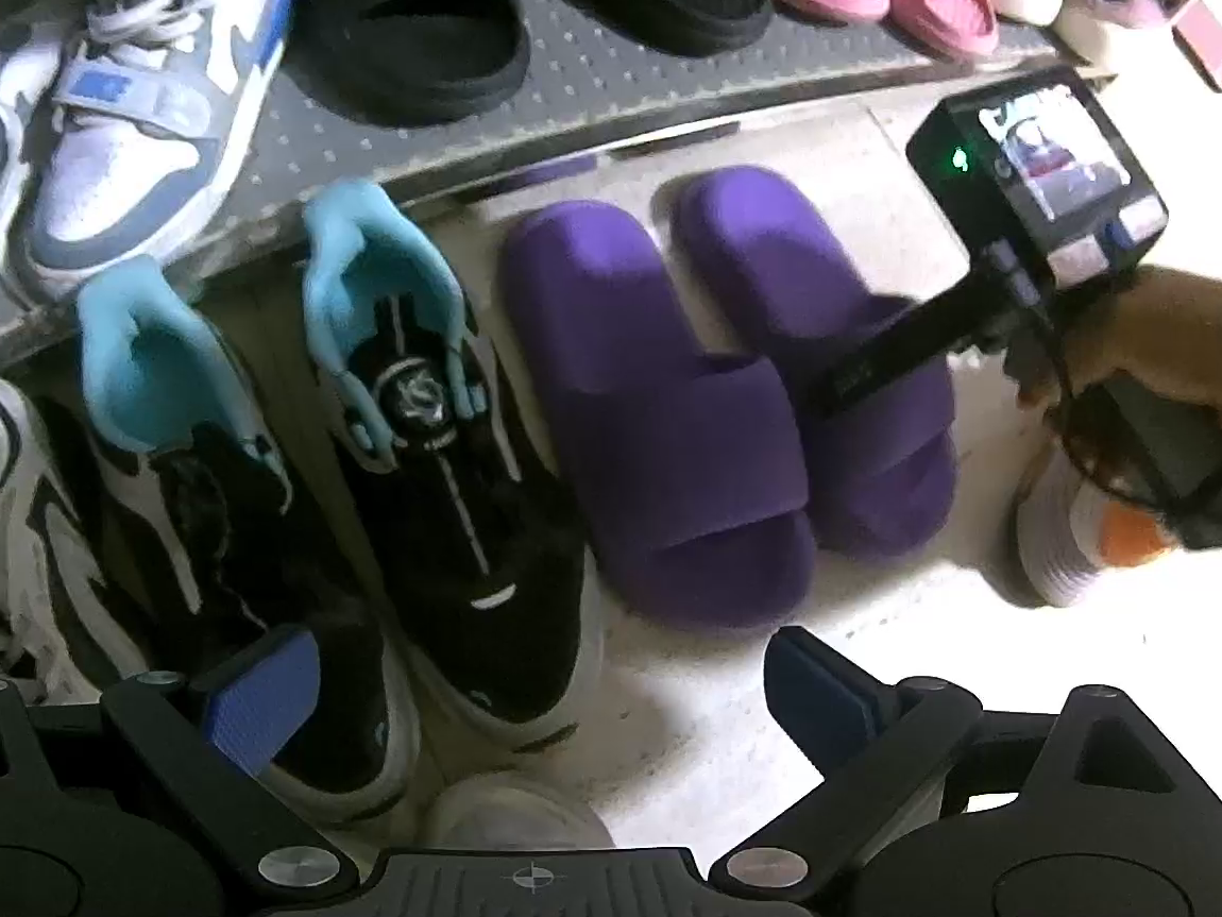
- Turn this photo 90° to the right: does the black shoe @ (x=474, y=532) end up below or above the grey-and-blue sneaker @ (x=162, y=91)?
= below
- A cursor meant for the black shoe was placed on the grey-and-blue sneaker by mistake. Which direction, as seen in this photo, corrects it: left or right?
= right
